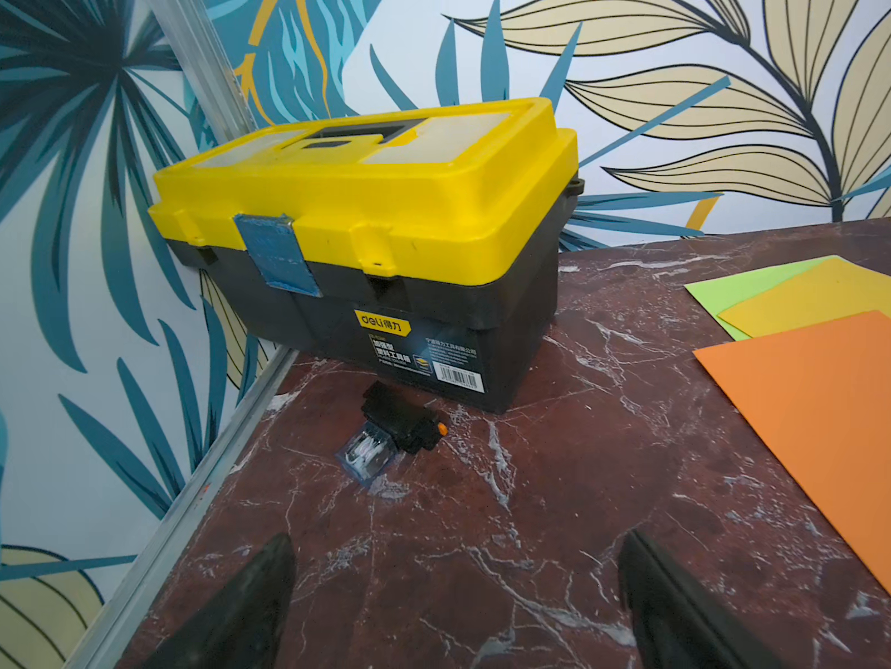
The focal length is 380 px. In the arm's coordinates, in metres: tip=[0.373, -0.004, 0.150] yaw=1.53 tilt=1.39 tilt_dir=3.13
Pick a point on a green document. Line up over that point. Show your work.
Green document: pixel (724, 291)
Going straight down, the gripper lands: below the picture
Offset right in the picture ≈ 0.239 m
Offset up in the picture ≈ 0.262 m
Picture right, in the arm's axes = (cos(yaw), sin(yaw)) = (cos(1.53), sin(1.53)) = (0.041, 0.999)
Picture up, in the arm's axes = (-sin(yaw), cos(yaw)) = (-0.999, 0.041)
Move = offset right × picture right + offset up × picture up = 0.239 × (0.041, 0.999) + 0.262 × (-0.999, 0.041) = (-0.252, 0.250) m
New position = tip + move = (0.373, -0.004) + (-0.252, 0.250) = (0.121, 0.246) m
Length of the move = √((-0.252)² + 0.250²) = 0.355 m
Lined up already (within 0.02 m)? 0.355 ≥ 0.02, so no
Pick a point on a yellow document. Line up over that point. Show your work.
Yellow document: pixel (839, 289)
Going straight down, the gripper lands: below the picture
Offset right in the picture ≈ 0.325 m
Offset up in the picture ≈ 0.241 m
Picture right, in the arm's axes = (cos(yaw), sin(yaw)) = (cos(1.53), sin(1.53)) = (0.041, 0.999)
Picture up, in the arm's axes = (-sin(yaw), cos(yaw)) = (-0.999, 0.041)
Move = offset right × picture right + offset up × picture up = 0.325 × (0.041, 0.999) + 0.241 × (-0.999, 0.041) = (-0.227, 0.335) m
New position = tip + move = (0.373, -0.004) + (-0.227, 0.335) = (0.146, 0.331) m
Length of the move = √((-0.227)² + 0.335²) = 0.405 m
Lined up already (within 0.02 m)? 0.405 ≥ 0.02, so no
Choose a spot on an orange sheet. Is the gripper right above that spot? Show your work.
Orange sheet: pixel (869, 414)
Going straight down, the gripper lands: below the picture
Offset right in the picture ≈ 0.255 m
Offset up in the picture ≈ 0.121 m
Picture right, in the arm's axes = (cos(yaw), sin(yaw)) = (cos(1.53), sin(1.53)) = (0.041, 0.999)
Picture up, in the arm's axes = (-sin(yaw), cos(yaw)) = (-0.999, 0.041)
Move = offset right × picture right + offset up × picture up = 0.255 × (0.041, 0.999) + 0.121 × (-0.999, 0.041) = (-0.110, 0.260) m
New position = tip + move = (0.373, -0.004) + (-0.110, 0.260) = (0.263, 0.256) m
Length of the move = √((-0.110)² + 0.260²) = 0.282 m
Lined up (within 0.02 m)? 0.282 ≥ 0.02, so no
